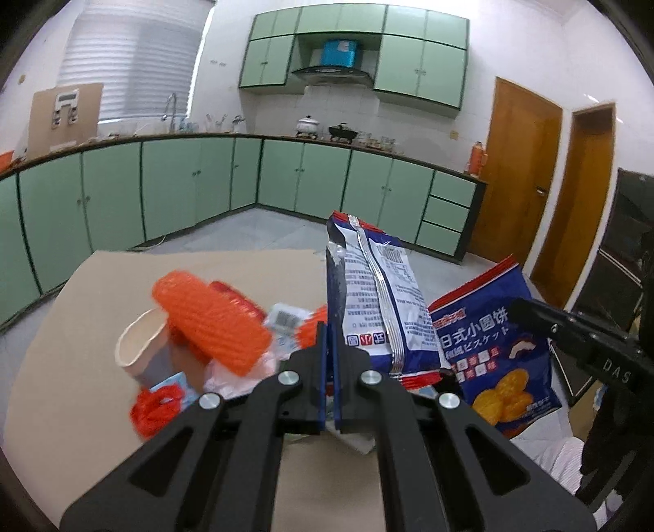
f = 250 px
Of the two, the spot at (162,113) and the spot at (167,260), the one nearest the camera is the spot at (167,260).
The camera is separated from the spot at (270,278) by 44.0 cm.
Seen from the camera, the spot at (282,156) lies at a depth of 229.1 cm.
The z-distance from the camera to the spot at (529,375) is 11.9 cm.
